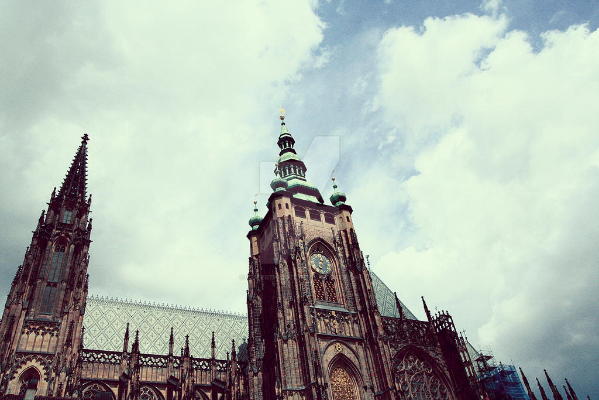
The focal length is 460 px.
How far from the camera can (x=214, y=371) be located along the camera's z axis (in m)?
35.3

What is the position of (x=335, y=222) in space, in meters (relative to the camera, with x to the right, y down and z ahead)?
(3.19, 1.97, 40.97)

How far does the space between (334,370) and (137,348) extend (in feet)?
48.0

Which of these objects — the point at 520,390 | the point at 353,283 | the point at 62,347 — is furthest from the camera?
the point at 520,390

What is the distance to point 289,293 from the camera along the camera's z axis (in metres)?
33.8

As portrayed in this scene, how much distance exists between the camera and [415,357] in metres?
35.8

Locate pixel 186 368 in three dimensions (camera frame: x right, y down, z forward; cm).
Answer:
(-831, 1238, 3394)

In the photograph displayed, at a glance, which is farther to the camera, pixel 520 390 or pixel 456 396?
pixel 520 390

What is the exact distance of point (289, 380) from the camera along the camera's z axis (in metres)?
29.8

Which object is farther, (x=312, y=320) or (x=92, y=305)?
(x=92, y=305)

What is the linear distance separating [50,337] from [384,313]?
26.5 metres

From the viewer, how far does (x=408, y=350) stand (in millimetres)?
35812

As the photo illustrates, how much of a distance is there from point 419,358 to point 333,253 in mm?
10499

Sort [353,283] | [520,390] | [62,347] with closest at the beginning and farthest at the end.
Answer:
[62,347], [353,283], [520,390]

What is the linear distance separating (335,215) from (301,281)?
30.0ft

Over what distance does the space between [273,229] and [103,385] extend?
1689cm

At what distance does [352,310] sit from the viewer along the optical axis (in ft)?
117

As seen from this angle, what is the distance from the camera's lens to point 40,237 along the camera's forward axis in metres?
36.4

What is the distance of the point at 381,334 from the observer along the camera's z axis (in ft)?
111

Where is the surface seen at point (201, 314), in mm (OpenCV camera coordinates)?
(-9590, 11222, 45219)

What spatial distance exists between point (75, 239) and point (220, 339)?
1549 cm

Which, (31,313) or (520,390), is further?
(520,390)

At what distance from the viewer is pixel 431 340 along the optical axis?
37094 millimetres
